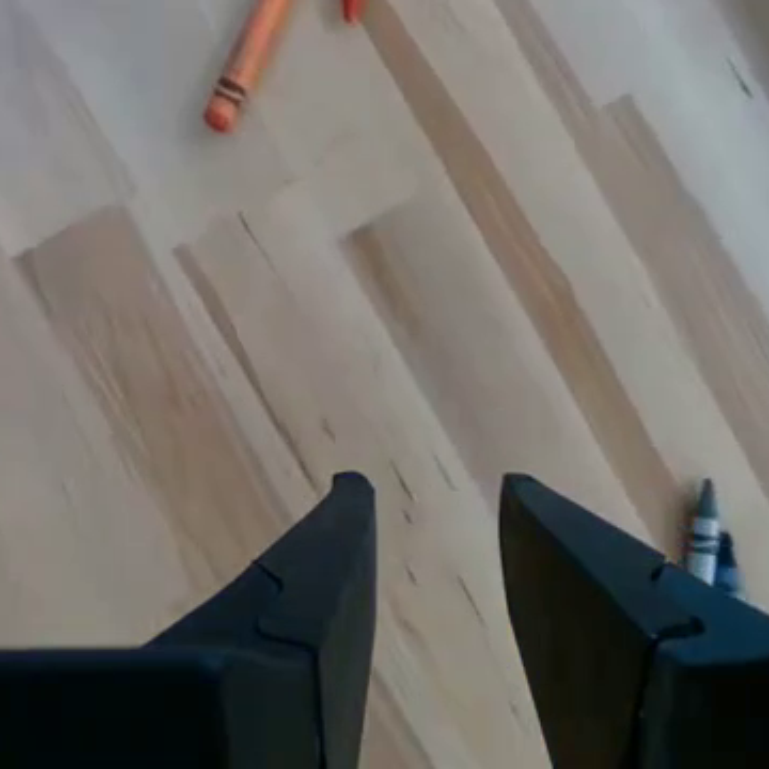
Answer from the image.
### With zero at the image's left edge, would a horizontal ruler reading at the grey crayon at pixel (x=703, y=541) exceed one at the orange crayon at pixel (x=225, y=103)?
yes

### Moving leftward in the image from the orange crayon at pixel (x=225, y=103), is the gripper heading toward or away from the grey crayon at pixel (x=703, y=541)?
away from

